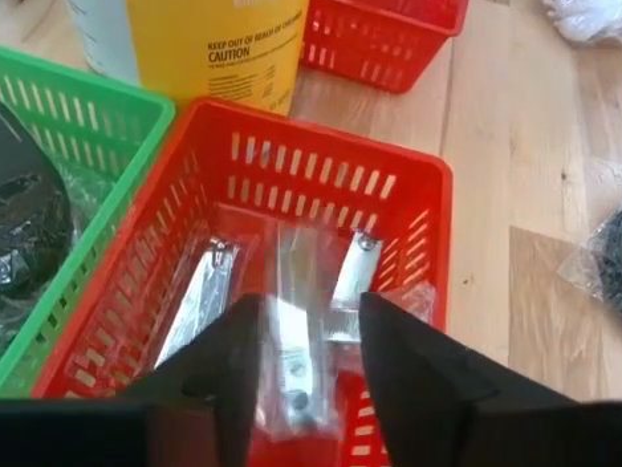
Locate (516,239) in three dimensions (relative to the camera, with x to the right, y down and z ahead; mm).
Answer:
(113, 3, 246)

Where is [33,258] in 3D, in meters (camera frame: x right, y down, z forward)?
(-0.111, 0.010, 0.162)

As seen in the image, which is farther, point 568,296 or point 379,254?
point 568,296

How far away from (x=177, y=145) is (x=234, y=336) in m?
0.115

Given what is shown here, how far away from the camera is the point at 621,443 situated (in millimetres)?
38

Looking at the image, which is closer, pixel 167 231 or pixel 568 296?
pixel 167 231

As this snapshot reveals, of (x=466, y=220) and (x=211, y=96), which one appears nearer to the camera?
(x=211, y=96)

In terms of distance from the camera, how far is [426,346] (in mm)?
77

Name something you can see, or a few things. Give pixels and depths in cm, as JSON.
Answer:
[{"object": "green tray", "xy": [135, 108], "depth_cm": 18.1}, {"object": "red tray", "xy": [314, 134], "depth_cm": 18.5}]

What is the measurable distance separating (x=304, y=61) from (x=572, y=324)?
0.218 m

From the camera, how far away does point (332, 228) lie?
22.1 cm

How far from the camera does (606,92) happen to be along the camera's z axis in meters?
0.329

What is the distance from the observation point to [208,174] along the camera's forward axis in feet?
0.679

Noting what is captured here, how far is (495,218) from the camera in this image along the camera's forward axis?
25.2 centimetres

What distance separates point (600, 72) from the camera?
1.119 ft

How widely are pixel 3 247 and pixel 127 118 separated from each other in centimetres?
7.4

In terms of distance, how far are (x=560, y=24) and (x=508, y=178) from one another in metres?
0.179

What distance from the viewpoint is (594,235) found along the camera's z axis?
255 millimetres
